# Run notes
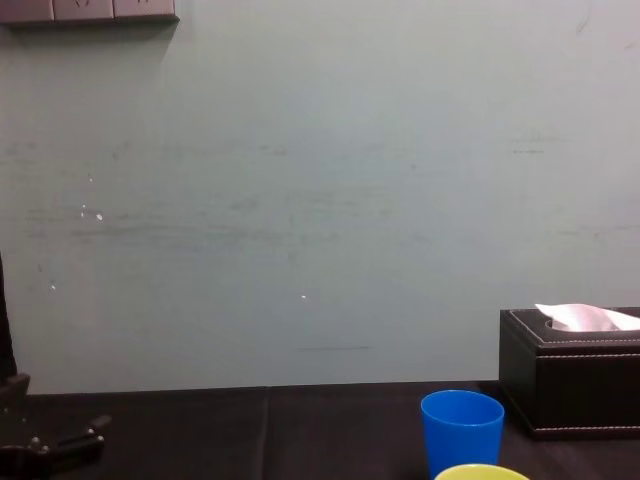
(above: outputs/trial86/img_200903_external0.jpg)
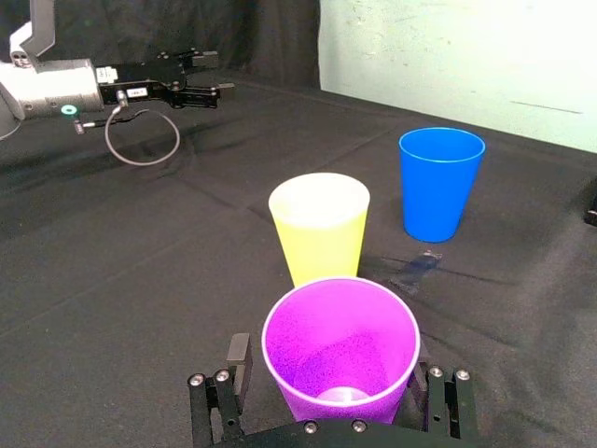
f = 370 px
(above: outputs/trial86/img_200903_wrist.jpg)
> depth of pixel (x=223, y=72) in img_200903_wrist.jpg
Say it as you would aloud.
Thirty-four inches.
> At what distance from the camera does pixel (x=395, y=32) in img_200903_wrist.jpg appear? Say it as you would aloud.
Thirty-two inches.
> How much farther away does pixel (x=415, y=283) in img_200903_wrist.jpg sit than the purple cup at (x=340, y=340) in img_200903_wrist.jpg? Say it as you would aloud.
Three inches.
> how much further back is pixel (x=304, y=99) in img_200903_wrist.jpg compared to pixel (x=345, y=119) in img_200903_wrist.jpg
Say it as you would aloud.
Four inches.
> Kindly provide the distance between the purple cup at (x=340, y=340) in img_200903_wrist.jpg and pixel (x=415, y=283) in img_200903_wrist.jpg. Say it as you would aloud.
Four inches.
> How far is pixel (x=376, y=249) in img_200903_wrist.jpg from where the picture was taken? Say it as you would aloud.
Twelve inches.
